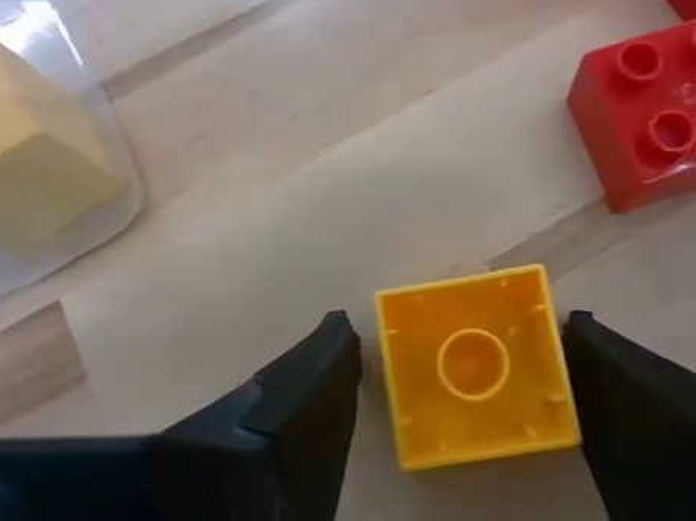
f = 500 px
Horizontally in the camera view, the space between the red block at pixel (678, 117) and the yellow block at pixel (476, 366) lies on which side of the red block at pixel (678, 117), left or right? Left
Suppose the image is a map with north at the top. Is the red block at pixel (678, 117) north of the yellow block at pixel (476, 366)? Yes
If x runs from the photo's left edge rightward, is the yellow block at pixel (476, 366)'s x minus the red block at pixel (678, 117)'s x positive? No
